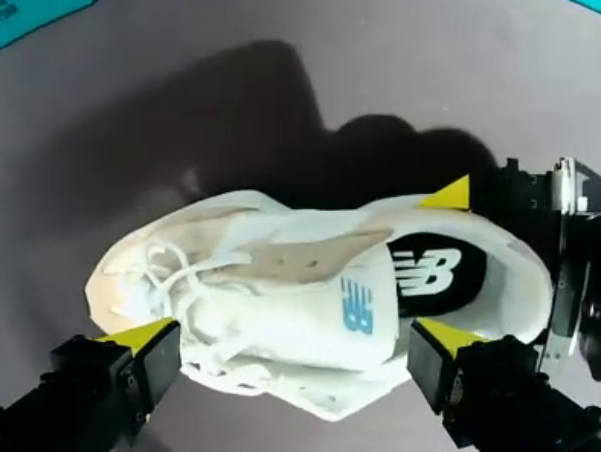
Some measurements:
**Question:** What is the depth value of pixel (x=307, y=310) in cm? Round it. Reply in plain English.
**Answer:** Around 14 centimetres.

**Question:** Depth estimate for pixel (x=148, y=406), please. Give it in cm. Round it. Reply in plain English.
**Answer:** Roughly 8 centimetres.

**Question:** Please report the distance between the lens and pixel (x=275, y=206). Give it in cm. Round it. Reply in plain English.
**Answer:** The camera is 21 centimetres from pixel (x=275, y=206).

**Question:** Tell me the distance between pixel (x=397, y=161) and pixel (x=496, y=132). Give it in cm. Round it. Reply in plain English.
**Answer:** Estimated: 9 centimetres.

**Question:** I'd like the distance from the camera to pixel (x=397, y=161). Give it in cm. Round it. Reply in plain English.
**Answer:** 22 centimetres, roughly.

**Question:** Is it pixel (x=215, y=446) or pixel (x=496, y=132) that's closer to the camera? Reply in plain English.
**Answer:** That would be pixel (x=496, y=132).

